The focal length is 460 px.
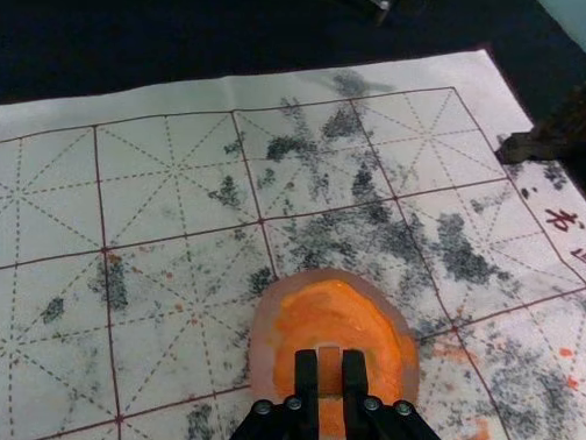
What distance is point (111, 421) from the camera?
235 millimetres

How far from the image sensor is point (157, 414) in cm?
23.8

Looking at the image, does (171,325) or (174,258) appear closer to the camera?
(171,325)

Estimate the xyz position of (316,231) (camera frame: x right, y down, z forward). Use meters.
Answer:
(0.016, 0.007, 0.305)

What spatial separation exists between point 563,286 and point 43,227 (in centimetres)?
33.4

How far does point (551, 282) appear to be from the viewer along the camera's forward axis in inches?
11.68

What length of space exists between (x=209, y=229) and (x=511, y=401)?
205mm

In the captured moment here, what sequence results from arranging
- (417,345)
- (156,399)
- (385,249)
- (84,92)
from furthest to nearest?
(84,92)
(385,249)
(417,345)
(156,399)

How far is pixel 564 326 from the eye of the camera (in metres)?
0.277

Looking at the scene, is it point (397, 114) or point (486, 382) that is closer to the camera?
point (486, 382)

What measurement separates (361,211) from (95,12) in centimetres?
28.5

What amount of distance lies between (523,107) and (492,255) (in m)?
0.159

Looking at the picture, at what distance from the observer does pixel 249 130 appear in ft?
1.123

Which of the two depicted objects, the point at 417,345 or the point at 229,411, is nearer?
the point at 229,411

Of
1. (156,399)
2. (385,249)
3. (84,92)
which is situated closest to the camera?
(156,399)

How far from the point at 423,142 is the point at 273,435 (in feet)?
0.926

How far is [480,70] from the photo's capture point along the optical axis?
16.02 inches

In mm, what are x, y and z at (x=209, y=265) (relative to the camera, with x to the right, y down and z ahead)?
(-51, 28, 284)

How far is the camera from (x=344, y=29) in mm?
418

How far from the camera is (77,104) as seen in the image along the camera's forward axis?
338 millimetres

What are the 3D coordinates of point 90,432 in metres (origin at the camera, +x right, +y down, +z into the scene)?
(-0.102, 0.106, 0.232)

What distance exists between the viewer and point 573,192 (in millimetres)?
343

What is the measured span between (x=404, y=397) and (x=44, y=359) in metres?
0.191
